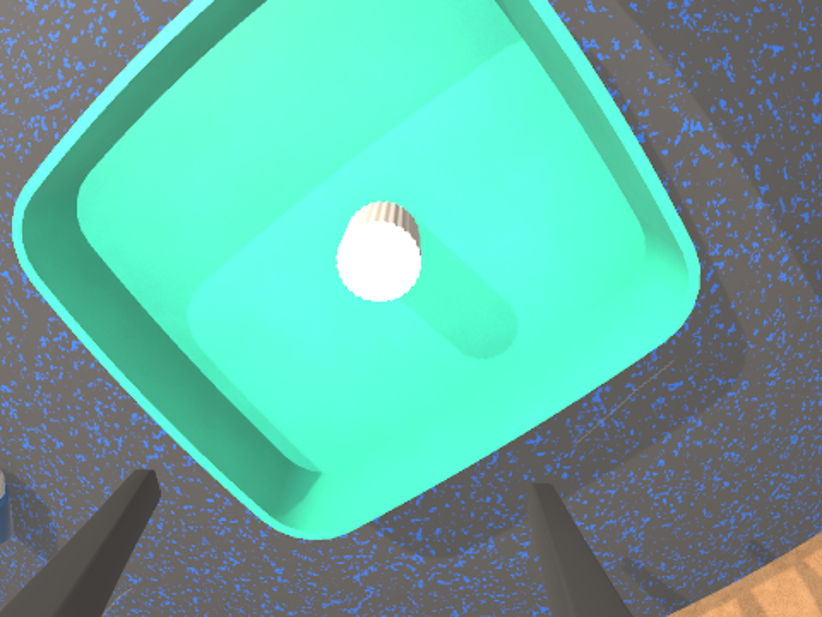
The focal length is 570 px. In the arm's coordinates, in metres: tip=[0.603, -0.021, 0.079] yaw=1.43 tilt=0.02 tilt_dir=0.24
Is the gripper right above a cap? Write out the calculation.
Cap: at (381, 252)
Spot straight below the gripper: (373, 276)
Offset right in the image ≈ 0.004 m
Offset up in the image ≈ 0.016 m
Image right, in the arm's axes = (cos(yaw), sin(yaw)) = (cos(1.43), sin(1.43)) = (0.140, 0.990)
Image up, in the arm's axes = (-sin(yaw), cos(yaw)) = (-0.990, 0.140)
Move = offset right × image right + offset up × image up = 0.004 × (0.140, 0.990) + 0.016 × (-0.990, 0.140) = (-0.015, 0.006) m
Goal = tip + move = (0.603, -0.021) + (-0.015, 0.006) = (0.588, -0.015) m
Distance to move = √((-0.015)² + 0.006²) = 0.016 m
Lined up (within 0.02 m)? 0.016 < 0.02, so yes
